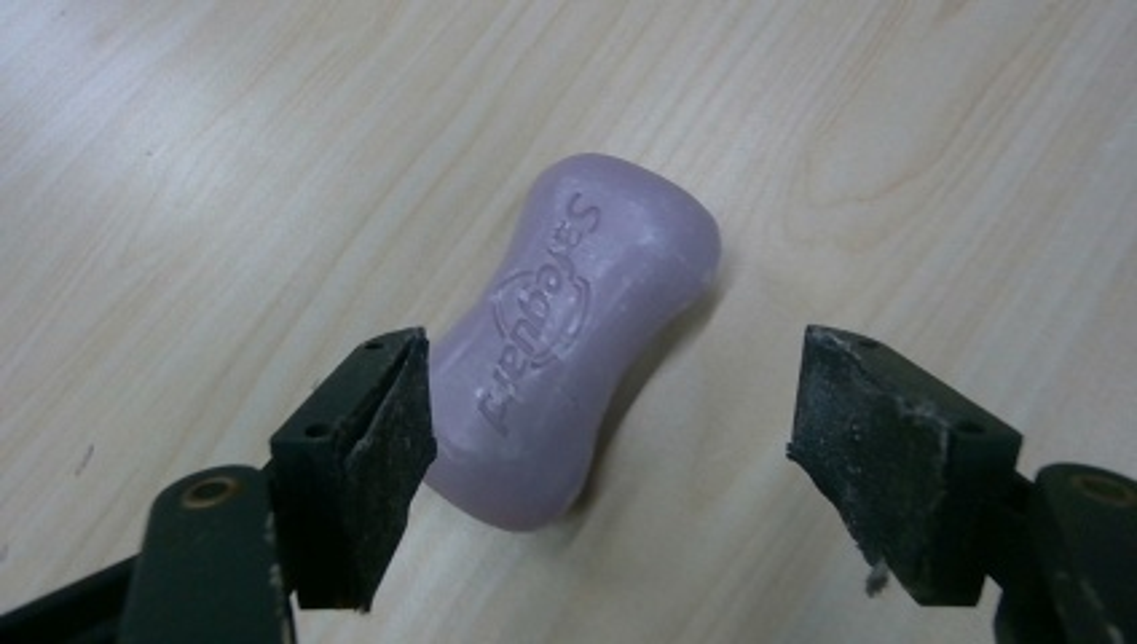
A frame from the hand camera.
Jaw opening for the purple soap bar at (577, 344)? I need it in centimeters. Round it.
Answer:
4 centimeters.
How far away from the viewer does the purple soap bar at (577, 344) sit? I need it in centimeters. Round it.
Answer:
13 centimeters.
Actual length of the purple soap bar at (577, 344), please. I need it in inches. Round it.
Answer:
4 inches.
